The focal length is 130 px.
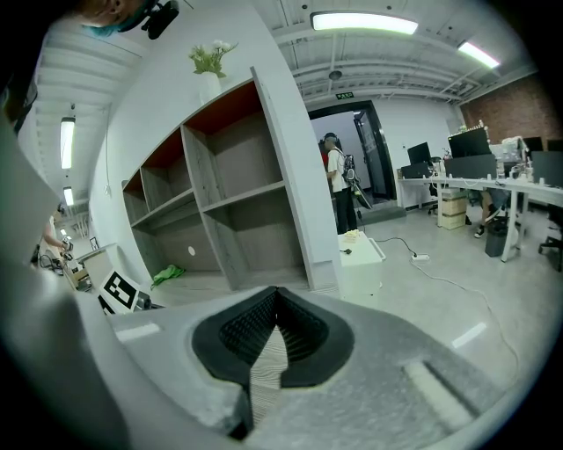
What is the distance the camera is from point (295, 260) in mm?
455

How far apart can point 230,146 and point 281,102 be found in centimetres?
21.7

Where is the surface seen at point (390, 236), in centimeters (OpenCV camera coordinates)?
(168.8, 20.6, 169.5)

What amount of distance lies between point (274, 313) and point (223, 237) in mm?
358

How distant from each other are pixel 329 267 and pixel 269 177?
13.28 inches

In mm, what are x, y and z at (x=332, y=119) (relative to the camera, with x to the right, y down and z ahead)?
(1364, -2694, 2778)

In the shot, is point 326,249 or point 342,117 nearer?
point 326,249

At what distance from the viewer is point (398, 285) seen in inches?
36.72

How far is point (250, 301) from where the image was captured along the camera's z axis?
8.3 centimetres

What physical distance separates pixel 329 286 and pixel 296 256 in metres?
0.16

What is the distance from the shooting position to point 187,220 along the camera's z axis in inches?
20.79

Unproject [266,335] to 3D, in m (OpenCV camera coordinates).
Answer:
(-0.011, 0.086, 0.084)

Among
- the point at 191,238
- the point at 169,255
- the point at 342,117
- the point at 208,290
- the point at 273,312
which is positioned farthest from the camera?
the point at 342,117

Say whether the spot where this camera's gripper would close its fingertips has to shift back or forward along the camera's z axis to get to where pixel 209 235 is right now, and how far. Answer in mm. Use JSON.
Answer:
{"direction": "forward", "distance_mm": 247}

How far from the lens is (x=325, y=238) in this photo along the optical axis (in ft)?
1.34

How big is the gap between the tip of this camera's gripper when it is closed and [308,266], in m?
0.22

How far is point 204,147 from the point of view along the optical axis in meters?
0.38

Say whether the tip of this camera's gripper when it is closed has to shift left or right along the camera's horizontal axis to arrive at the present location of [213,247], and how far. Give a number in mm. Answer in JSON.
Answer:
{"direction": "left", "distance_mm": 186}

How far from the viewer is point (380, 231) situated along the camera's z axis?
6.351 feet

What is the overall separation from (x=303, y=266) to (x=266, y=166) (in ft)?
1.15

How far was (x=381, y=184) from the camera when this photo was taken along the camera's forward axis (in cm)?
267.6

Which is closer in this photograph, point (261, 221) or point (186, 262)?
point (261, 221)

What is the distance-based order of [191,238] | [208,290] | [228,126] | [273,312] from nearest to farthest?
[273,312] < [228,126] < [208,290] < [191,238]

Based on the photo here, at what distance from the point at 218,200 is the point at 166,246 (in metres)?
0.54

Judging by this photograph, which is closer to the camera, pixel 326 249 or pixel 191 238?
pixel 326 249

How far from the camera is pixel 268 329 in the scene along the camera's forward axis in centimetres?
9.0

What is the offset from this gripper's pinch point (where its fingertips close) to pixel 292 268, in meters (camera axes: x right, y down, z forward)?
(0.050, 0.104, 0.341)
